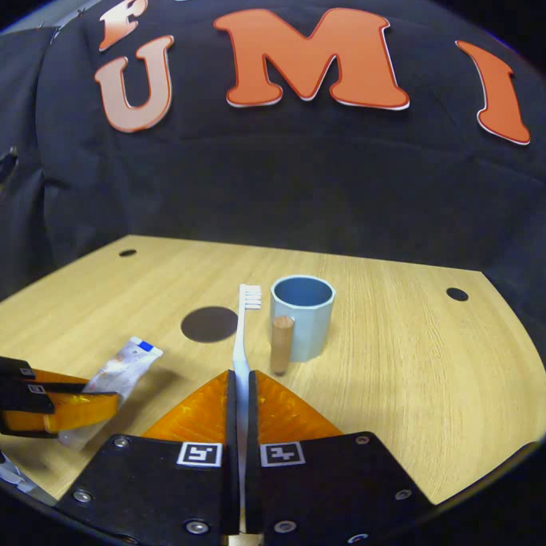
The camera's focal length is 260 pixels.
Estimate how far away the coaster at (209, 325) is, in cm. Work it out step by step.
True span ~ 9.0 cm
Edge pixels: (180, 324), (236, 324)
Span in pixels = 236 - 180 = 56 px
Distance = focal length * true span / span in pixels = 260 * 9.0 / 56 = 41.8 cm
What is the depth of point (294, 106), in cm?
42.0
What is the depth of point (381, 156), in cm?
41.6
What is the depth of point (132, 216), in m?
0.794
